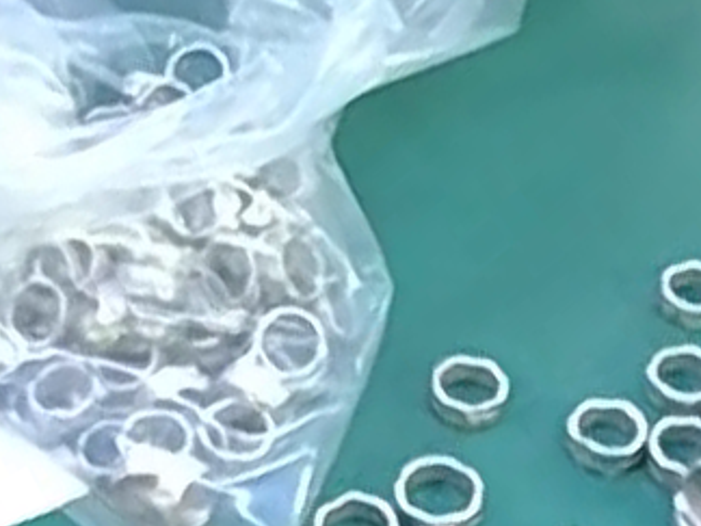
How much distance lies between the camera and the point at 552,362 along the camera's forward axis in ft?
1.424

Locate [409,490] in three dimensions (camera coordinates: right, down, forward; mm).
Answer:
(15, 60, 400)

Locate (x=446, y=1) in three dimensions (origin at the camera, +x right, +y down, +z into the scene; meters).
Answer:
(0.035, -0.096, 0.552)

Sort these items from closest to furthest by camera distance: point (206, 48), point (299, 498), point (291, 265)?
1. point (299, 498)
2. point (291, 265)
3. point (206, 48)

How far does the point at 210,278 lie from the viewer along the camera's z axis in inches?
16.79

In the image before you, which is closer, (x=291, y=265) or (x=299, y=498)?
(x=299, y=498)

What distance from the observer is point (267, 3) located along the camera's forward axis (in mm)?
514

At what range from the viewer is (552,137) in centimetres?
51.6

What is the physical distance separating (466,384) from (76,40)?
18.0 centimetres

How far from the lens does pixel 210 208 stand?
0.422 m

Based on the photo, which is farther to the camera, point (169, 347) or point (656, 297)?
point (656, 297)

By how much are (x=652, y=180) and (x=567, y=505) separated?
145mm

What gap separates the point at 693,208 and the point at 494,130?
2.75 inches

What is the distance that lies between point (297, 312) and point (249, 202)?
0.037m

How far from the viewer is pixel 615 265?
1.548 ft

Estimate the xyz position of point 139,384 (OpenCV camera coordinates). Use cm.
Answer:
(-5.8, 3.3, 40.8)

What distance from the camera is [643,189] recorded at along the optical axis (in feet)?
1.636

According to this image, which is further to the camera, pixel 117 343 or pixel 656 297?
pixel 656 297

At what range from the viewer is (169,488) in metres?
0.380

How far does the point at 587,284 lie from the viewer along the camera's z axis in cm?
46.2

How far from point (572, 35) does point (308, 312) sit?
0.181 metres

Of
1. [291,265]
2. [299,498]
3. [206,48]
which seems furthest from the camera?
[206,48]

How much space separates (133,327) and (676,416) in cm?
14.8
